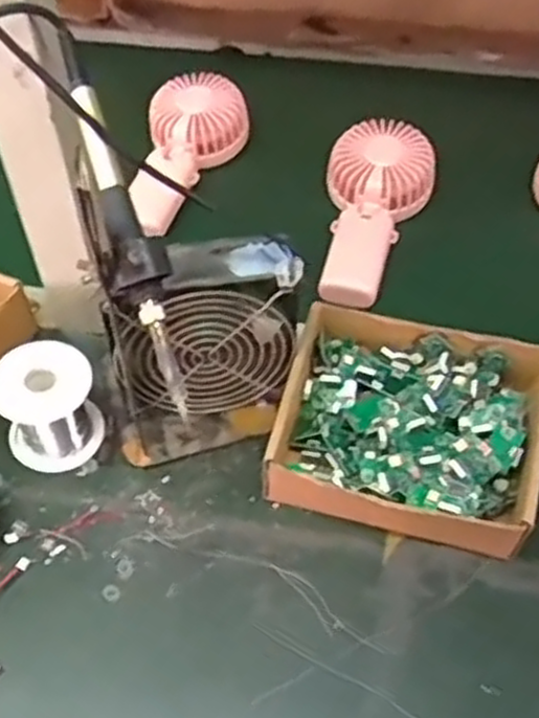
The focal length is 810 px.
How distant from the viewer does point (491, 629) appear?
1.556 ft

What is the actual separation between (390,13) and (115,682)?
66.4 centimetres

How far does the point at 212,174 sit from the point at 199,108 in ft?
0.190

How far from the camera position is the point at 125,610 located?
484 mm

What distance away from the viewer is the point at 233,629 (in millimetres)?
477

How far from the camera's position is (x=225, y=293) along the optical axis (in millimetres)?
489

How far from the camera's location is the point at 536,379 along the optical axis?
0.548 meters

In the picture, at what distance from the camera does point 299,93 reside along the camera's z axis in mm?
807

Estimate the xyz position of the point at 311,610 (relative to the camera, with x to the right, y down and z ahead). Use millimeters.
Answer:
(26, 154, 487)

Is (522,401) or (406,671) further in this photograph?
(522,401)

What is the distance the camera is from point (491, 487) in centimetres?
51.6

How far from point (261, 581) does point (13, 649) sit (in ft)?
0.508

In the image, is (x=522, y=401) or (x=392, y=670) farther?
(x=522, y=401)

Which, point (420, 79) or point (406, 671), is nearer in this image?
point (406, 671)

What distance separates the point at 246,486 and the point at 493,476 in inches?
6.19

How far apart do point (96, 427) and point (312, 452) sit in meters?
0.151

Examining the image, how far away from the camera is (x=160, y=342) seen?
0.432 meters

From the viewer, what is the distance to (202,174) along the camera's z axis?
0.733m

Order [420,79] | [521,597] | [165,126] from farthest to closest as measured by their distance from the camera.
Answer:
[420,79]
[165,126]
[521,597]

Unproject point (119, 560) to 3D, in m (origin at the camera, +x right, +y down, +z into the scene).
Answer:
(-0.095, 0.128, 0.505)

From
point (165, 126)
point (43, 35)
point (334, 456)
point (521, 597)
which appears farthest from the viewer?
point (165, 126)

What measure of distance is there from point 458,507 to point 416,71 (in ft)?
1.592

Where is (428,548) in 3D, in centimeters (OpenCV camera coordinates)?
(10.0, 12.0, 51.0)
